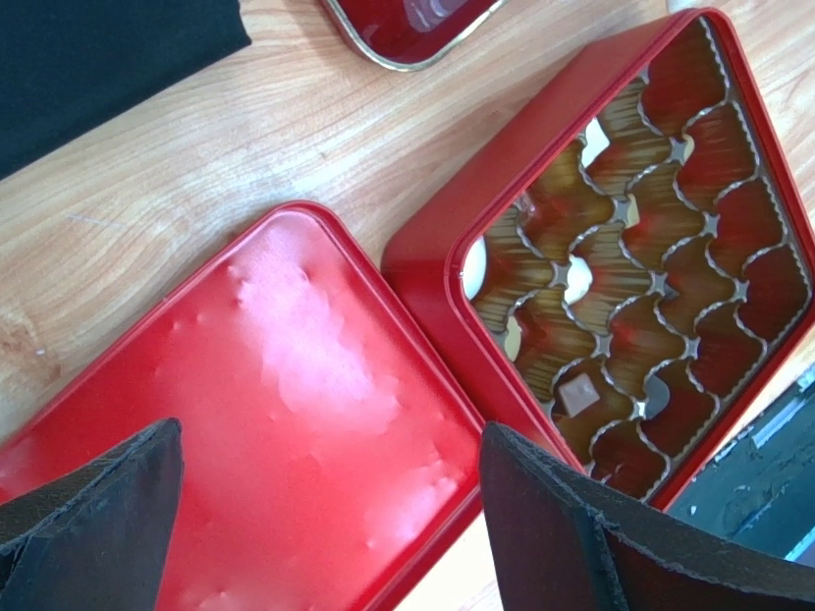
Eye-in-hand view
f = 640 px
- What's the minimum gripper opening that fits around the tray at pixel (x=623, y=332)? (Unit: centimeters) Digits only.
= 19.5
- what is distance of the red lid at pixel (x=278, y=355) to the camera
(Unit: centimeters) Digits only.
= 28.1
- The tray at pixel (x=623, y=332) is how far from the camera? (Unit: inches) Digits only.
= 12.8
